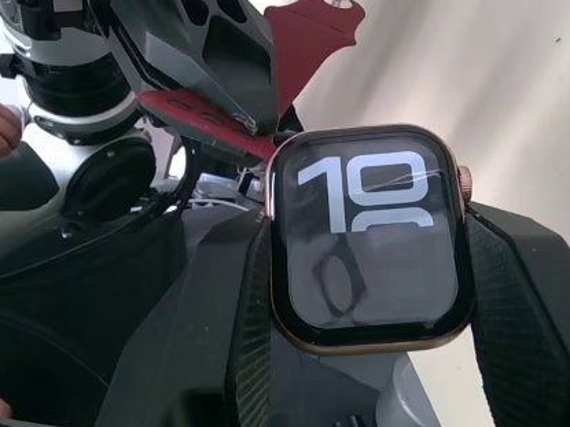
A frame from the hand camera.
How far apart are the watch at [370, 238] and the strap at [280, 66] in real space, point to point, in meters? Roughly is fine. 0.04
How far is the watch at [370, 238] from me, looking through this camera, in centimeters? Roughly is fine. 9
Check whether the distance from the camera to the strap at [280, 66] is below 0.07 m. No.
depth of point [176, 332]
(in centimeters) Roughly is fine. 7
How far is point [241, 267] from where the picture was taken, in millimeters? 80
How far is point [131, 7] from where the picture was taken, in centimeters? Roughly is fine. 11
